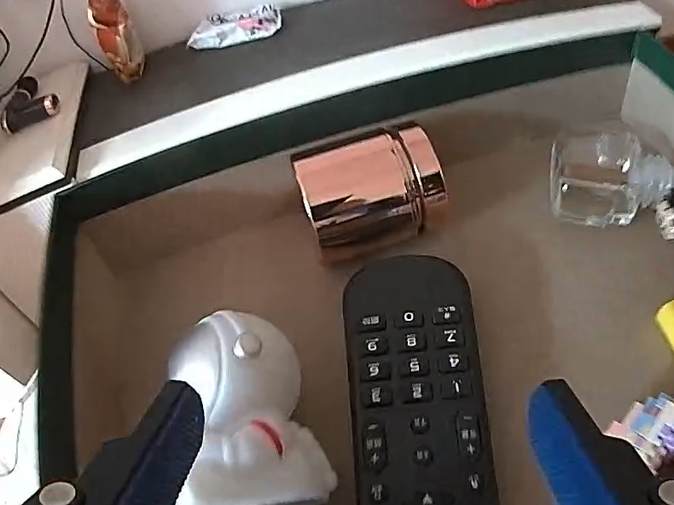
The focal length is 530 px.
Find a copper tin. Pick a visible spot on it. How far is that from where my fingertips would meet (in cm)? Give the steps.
Where the fingertips would meet: pixel (361, 384), depth ≈ 13.1 cm
Copper tin: pixel (370, 194), depth ≈ 18.5 cm
Ahead = object depth - fingertip depth = 18.5 - 13.1 = 5.4 cm
Right of the fingertips ≈ 0.3 cm
Down from the fingertips ≈ -5.3 cm
Distance = √(ahead² + right² + down²) = √(5.4² + 0.3² + (-5.3)²) = 7.6 cm
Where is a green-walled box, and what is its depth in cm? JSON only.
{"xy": [55, 284], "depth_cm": 16.5}
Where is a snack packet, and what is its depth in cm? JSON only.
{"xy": [238, 28], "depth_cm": 96.7}
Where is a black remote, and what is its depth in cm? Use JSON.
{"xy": [426, 472], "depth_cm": 14.5}
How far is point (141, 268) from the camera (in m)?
0.222
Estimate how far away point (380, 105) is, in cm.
20.6
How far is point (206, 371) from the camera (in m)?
0.142
